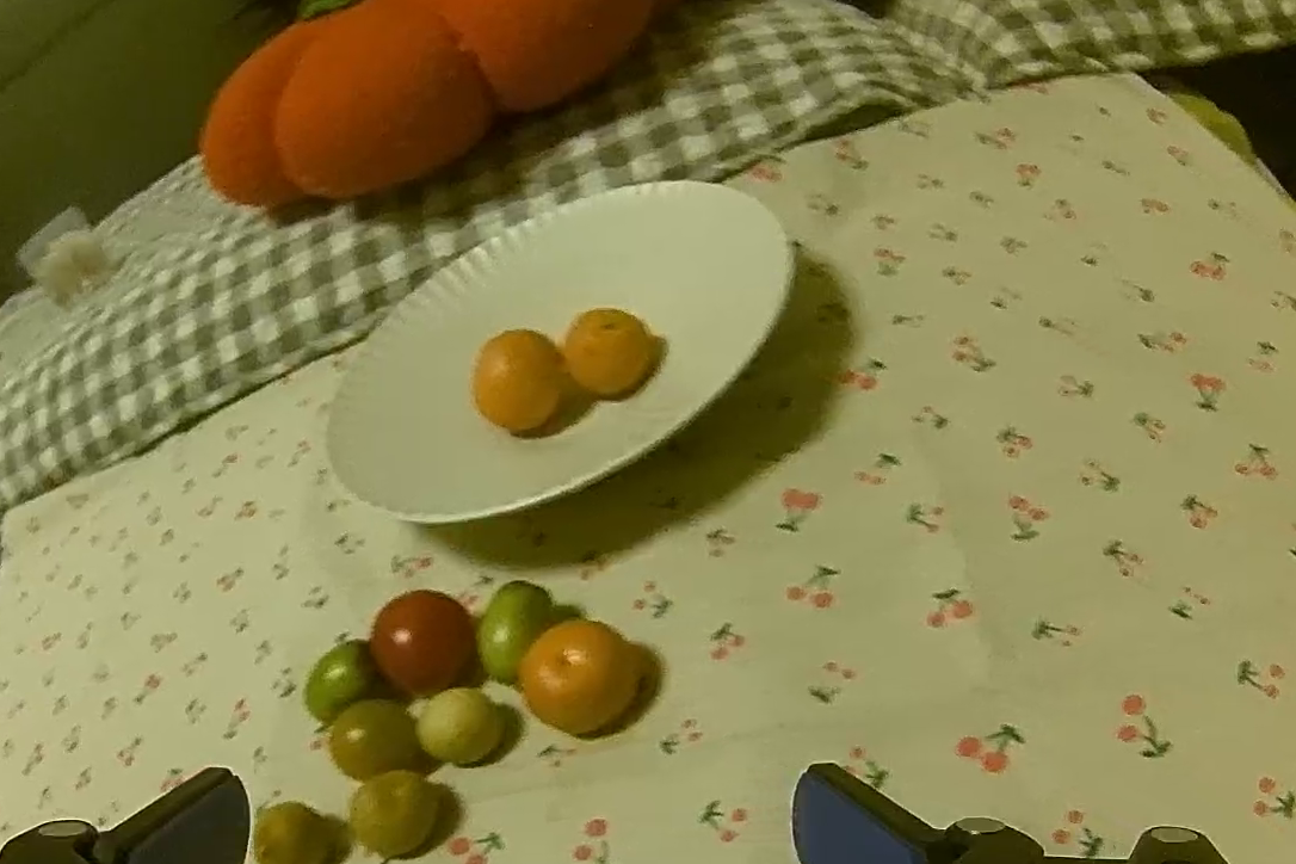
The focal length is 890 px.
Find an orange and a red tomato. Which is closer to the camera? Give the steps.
Orange: pixel (611, 353), depth ≈ 34.4 cm
Red tomato: pixel (425, 634), depth ≈ 29.7 cm
Depths: 29.7 < 34.4
Closer: red tomato
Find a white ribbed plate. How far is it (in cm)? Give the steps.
Pixel: (690, 257)
Opposite edges: (335, 472), (782, 230)
Span in pixels = √((782 − 335)² + (472 − 230)²) = 508 px
True span ≈ 20.3 cm
Distance = focal length × true span ÷ span in pixels = 890 × 20.3 ÷ 508 = 35.6 cm
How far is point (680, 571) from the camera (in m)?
0.29
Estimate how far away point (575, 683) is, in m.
0.26
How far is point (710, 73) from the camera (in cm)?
44.0
